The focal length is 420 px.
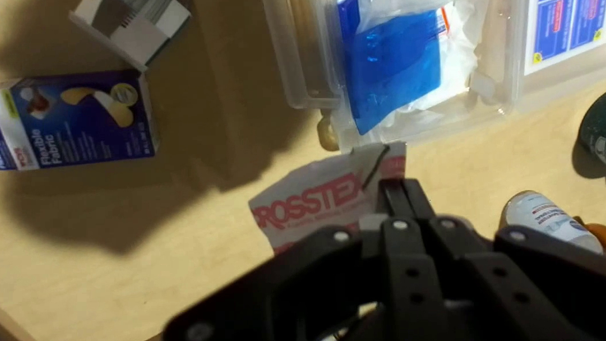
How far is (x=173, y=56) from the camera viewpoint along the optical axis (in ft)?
1.198

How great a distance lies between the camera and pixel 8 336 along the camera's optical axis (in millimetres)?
481

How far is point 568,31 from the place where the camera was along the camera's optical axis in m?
0.415

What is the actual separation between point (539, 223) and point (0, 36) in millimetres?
560

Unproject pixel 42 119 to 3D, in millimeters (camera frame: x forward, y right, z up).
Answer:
(341, -204, 40)

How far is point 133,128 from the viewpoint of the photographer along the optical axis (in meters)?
0.359

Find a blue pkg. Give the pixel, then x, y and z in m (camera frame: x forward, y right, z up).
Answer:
(395, 64), at (0.376, 0.084, 0.096)

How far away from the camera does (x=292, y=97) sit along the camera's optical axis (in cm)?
37.1

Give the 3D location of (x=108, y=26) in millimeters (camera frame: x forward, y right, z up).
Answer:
(253, -115, 85)

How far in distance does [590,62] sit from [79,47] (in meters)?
0.505

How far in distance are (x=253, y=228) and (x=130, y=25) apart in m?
0.274

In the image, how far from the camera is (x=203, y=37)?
0.364 meters

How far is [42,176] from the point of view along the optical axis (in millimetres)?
398

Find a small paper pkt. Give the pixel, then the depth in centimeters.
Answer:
(317, 197), 17.9 centimeters

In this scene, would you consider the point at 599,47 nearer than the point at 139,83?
No

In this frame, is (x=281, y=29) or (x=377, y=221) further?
(x=281, y=29)

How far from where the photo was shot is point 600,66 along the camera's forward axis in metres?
0.455

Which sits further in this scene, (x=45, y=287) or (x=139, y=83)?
(x=45, y=287)

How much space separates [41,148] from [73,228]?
0.110 meters
